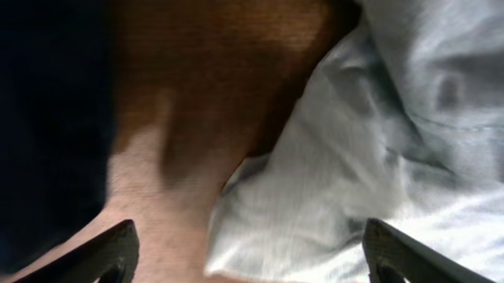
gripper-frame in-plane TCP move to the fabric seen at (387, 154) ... Right by 4 cm, up by 3 cm
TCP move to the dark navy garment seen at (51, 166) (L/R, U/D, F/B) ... Left by 5 cm, up by 4 cm, back by 1 cm
